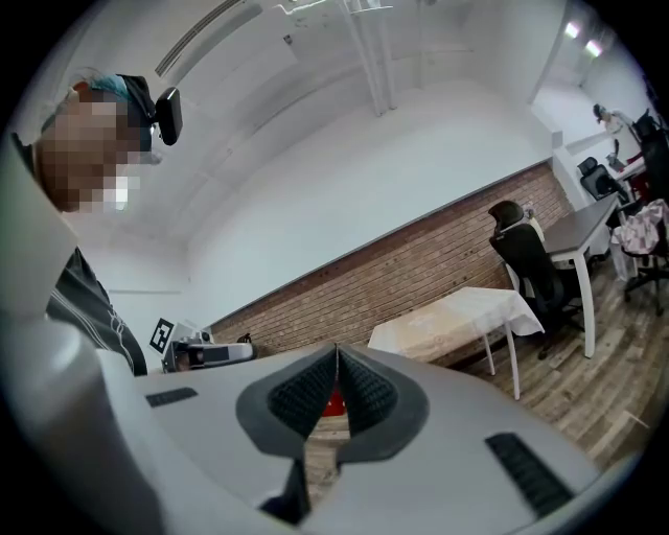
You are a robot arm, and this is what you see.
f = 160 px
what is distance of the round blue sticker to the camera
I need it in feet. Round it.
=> There isn't a round blue sticker in this view.
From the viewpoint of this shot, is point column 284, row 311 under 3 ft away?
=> nope
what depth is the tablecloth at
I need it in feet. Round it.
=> 2 ft
